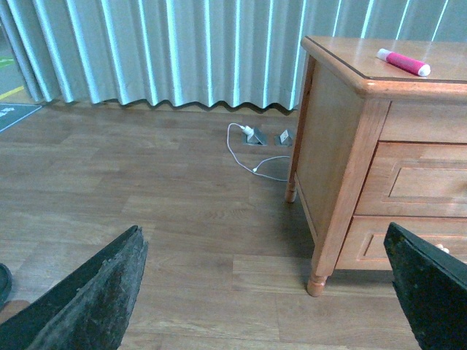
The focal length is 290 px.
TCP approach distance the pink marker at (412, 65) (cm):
36.9
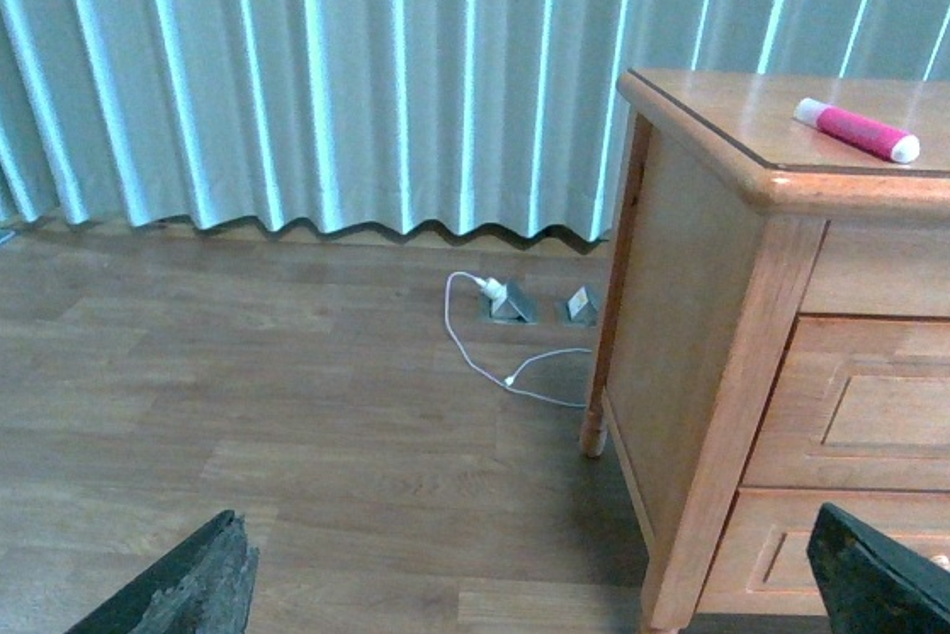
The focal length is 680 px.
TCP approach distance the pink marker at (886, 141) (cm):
35.9
